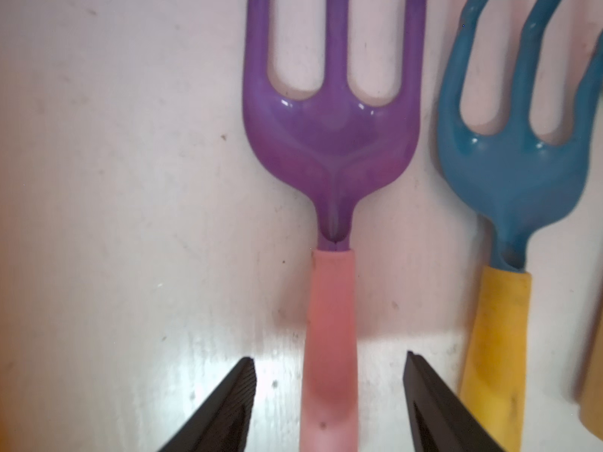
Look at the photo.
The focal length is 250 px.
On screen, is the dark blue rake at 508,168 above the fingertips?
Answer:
Yes
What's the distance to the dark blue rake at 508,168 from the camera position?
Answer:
About 11.1 centimeters
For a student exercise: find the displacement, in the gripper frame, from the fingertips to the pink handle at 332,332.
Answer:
0.2 centimeters to the left / 1.5 centimeters up / 0.3 centimeters forward
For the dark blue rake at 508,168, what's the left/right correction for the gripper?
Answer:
7.6 centimeters to the right
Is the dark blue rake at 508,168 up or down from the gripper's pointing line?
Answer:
Up
